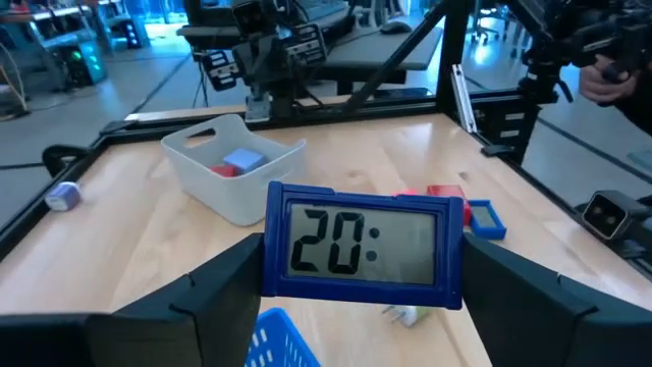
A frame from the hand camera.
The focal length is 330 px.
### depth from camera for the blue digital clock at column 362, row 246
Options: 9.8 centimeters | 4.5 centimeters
9.8 centimeters

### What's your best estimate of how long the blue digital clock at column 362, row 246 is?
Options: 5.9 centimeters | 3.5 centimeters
5.9 centimeters

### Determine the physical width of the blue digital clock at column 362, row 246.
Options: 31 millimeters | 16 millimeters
31 millimeters

